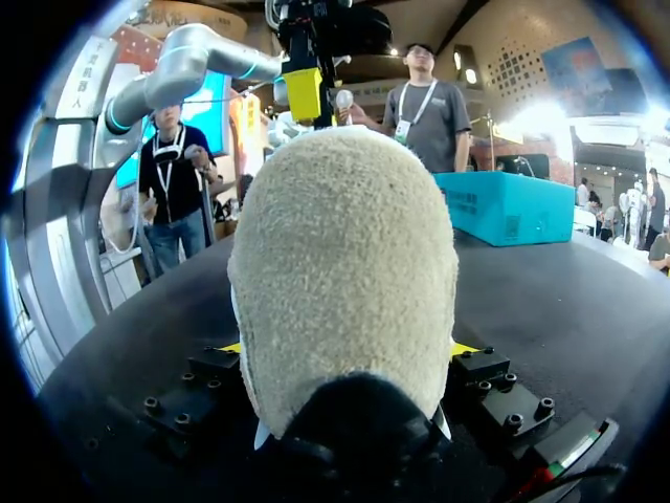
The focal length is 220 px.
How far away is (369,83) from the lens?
14.872 ft

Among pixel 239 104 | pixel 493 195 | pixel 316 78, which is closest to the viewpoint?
pixel 316 78

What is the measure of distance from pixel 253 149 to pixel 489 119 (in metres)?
5.747

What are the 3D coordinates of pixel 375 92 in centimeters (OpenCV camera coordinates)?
(67.1, -435.7, 460.6)

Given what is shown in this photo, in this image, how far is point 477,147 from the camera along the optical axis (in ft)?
14.491

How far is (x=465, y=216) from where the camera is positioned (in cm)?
45.1

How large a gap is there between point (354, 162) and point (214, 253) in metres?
0.495

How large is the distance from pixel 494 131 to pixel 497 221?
5727 mm

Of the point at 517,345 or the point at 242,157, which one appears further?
the point at 242,157

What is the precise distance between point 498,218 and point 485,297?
0.719 ft

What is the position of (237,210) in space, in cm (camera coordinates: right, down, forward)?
(-104.9, -44.3, 182.7)

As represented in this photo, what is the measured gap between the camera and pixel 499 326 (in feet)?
0.500

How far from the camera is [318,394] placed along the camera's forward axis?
0.156ft

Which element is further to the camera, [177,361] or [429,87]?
[429,87]

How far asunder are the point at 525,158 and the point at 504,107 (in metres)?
1.389

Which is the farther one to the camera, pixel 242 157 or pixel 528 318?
pixel 242 157

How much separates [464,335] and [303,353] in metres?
0.150

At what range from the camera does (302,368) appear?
5.0 cm

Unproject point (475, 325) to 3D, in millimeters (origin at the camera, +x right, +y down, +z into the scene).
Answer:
(108, 58, 161)

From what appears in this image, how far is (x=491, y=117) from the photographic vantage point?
3.798 m

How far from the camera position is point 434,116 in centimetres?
91.7

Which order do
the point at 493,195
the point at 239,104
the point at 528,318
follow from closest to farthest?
the point at 528,318
the point at 493,195
the point at 239,104

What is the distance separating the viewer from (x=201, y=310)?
8.10 inches
